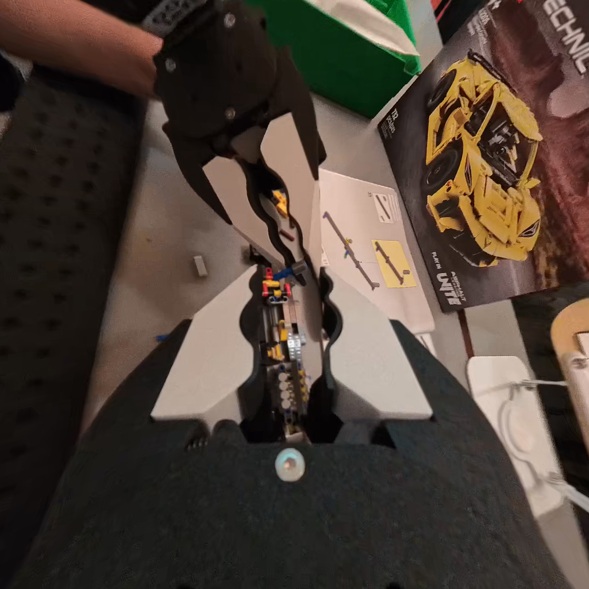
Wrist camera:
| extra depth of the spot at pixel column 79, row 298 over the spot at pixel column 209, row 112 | 2in |
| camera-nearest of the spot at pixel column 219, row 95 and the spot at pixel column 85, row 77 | The spot at pixel column 219, row 95 |
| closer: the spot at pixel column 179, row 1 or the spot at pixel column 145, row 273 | The spot at pixel column 179, row 1 |
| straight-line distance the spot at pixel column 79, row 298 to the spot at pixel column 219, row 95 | 7in |
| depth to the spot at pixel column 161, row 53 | 6in |
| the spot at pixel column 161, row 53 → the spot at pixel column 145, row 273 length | 7in |
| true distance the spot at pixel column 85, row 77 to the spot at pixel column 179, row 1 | 9in |
